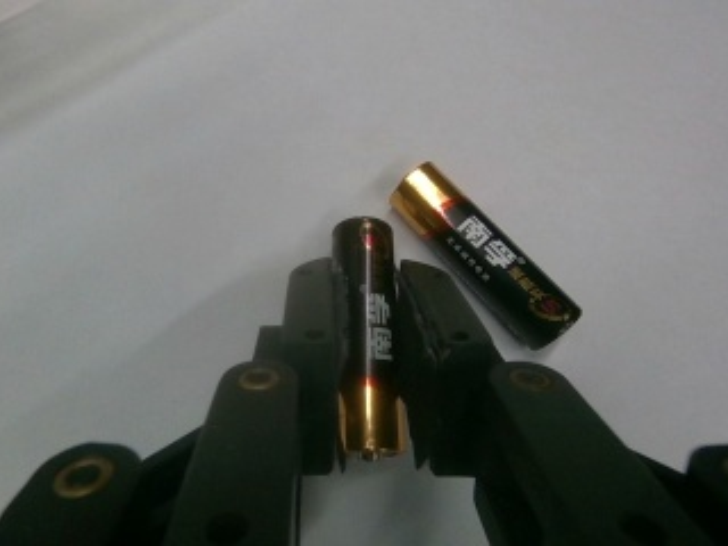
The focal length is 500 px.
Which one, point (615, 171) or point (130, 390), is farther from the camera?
point (615, 171)

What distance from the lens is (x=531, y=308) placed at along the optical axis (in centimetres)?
11.3

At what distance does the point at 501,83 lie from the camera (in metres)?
0.15

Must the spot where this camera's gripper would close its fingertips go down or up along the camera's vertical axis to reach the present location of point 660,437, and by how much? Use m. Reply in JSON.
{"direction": "down", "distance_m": 0.032}

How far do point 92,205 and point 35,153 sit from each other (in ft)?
0.07

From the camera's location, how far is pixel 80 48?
0.424 feet

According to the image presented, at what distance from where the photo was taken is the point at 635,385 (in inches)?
5.00

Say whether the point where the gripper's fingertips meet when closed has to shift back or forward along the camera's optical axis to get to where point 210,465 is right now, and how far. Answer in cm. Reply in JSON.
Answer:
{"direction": "back", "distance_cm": 6.2}

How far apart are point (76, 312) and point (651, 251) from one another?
0.15 m

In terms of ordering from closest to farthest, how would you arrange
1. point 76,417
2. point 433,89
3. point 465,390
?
point 465,390, point 76,417, point 433,89

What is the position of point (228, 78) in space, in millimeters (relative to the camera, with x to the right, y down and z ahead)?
(-38, -55, 135)

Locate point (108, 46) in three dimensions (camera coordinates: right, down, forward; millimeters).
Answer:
(-71, -63, 131)

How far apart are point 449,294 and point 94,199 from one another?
8.8 cm

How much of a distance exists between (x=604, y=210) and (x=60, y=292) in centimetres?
14.3

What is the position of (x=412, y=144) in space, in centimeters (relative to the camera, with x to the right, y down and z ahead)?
(1.3, -3.6, 14.0)

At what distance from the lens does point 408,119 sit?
14.3 cm

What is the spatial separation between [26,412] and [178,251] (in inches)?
1.84

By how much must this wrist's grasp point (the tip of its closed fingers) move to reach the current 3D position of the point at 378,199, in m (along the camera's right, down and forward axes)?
(0.005, -0.027, 0.017)

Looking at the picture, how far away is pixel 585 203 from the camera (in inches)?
5.68

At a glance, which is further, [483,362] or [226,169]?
[226,169]

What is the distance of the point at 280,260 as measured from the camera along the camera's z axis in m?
0.12

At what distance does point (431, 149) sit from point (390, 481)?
0.09m

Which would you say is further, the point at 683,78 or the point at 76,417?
the point at 683,78

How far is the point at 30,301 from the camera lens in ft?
0.34

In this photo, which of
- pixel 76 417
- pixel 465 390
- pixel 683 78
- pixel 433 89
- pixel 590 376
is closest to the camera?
pixel 465 390

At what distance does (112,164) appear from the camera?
0.12 meters

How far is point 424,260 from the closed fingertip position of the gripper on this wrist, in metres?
0.02
